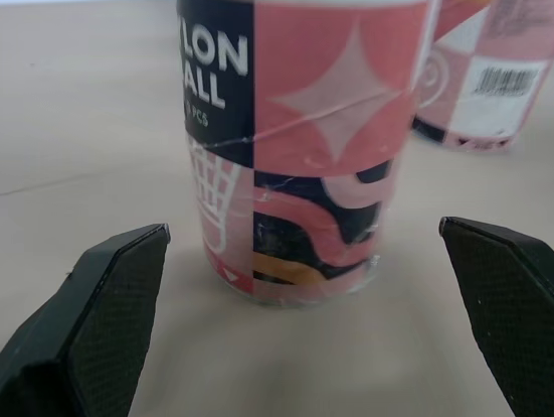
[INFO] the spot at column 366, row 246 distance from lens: 12.4cm
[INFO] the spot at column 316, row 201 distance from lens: 10.3cm
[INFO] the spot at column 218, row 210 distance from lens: 11.4cm
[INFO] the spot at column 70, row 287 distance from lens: 6.7cm
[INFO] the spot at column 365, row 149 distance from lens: 9.6cm
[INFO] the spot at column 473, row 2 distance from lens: 17.9cm
